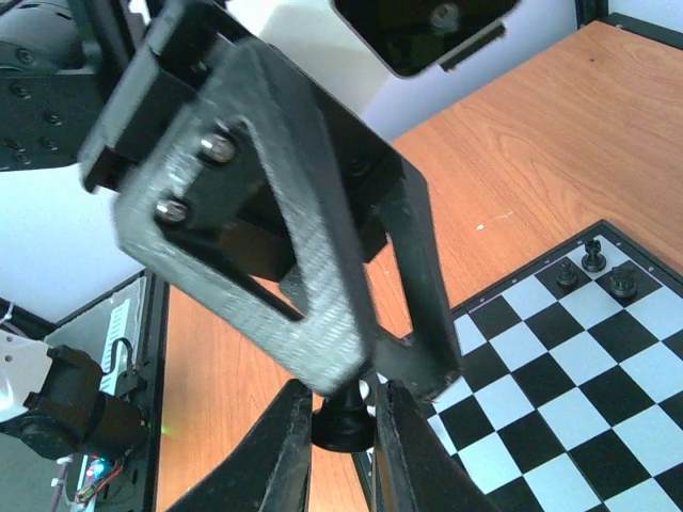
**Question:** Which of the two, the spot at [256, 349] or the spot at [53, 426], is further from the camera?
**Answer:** spot at [256, 349]

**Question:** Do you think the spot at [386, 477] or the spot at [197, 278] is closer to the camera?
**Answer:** spot at [386, 477]

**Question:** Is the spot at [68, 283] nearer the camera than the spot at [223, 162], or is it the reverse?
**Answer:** spot at [223, 162]

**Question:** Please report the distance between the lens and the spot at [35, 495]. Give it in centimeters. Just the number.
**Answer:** 49.9

